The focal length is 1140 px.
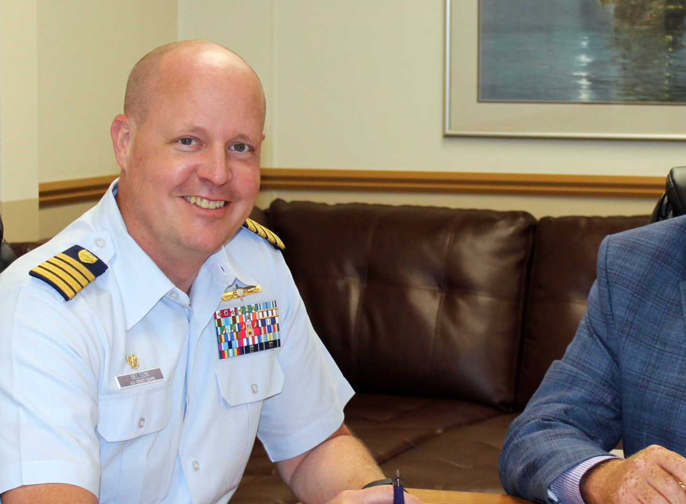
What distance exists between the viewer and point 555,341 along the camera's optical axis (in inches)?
138

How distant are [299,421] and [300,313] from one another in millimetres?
174

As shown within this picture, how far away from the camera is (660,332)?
73.2 inches

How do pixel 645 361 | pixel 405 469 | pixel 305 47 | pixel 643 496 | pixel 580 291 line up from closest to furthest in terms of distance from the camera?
pixel 643 496 → pixel 645 361 → pixel 405 469 → pixel 580 291 → pixel 305 47

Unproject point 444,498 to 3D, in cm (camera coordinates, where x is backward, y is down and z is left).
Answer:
(-162, 35, -14)

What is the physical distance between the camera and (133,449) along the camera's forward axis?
155 centimetres

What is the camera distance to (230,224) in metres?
1.64

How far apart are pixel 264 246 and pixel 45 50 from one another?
1879 mm

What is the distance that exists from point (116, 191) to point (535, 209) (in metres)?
2.63

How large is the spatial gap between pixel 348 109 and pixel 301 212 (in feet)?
1.92

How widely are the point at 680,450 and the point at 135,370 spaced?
2.92 ft

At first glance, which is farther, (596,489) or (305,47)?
(305,47)

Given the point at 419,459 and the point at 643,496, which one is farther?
the point at 419,459

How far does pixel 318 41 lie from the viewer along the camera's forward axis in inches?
169

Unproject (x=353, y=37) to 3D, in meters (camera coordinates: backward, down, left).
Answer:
(-4.25, -0.80, -0.04)

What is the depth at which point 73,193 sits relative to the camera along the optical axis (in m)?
3.68

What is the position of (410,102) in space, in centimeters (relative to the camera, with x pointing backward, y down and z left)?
(-420, -55, -25)

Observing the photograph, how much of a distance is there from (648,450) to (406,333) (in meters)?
2.12

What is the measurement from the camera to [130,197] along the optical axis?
64.7 inches

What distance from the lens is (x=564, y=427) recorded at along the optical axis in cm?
176

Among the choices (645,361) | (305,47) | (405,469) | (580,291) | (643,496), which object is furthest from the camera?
(305,47)

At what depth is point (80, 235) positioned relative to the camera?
1617mm

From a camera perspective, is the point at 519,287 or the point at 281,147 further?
the point at 281,147
